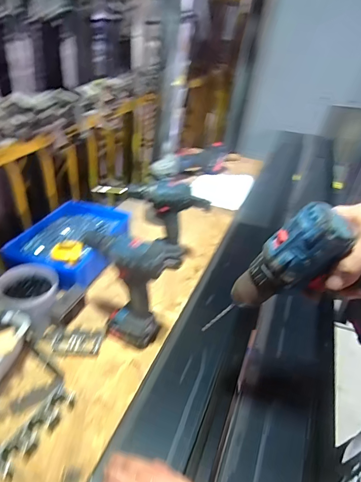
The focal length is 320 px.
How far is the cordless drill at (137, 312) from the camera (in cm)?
59.1
